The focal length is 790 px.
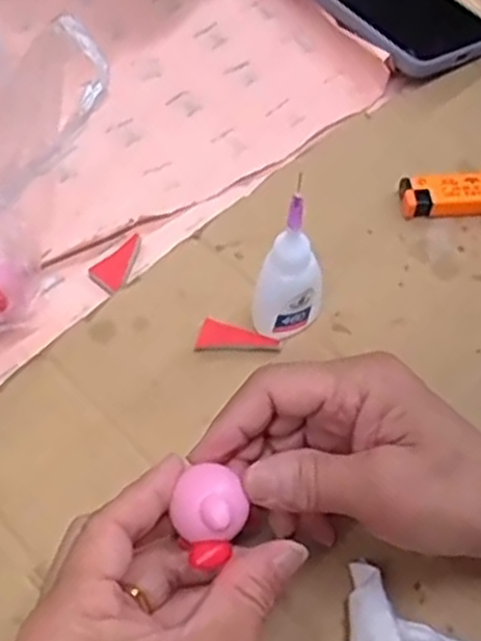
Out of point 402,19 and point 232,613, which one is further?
point 402,19

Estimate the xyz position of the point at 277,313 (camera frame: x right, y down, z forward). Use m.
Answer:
(0.017, -0.003, 0.370)

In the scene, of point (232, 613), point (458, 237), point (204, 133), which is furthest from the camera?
point (204, 133)

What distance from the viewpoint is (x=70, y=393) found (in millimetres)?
374

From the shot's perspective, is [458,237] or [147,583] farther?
[458,237]

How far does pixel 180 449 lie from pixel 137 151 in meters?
0.192

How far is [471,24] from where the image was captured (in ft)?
1.651

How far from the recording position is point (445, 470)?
27.7 centimetres

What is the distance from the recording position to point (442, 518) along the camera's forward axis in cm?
27.6

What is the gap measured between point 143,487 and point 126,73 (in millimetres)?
311

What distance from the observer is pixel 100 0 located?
54.4cm

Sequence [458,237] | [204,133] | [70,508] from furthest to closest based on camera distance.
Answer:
1. [204,133]
2. [458,237]
3. [70,508]

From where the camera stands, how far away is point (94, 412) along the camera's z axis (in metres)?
0.369

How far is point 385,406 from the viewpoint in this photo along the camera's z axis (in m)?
0.282

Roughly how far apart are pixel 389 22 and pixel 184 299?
0.226 meters

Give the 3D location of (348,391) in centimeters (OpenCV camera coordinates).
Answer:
(3.9, 2.6, 28.8)

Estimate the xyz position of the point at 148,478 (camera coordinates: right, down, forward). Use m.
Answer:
(-0.033, 0.056, 0.281)

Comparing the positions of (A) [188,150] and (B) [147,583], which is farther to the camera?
(A) [188,150]

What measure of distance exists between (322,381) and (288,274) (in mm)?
74

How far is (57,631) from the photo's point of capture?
23.4cm

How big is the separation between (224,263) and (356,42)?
18.1cm

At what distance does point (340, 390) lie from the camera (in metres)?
0.290

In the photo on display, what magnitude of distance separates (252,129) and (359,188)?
7.6cm
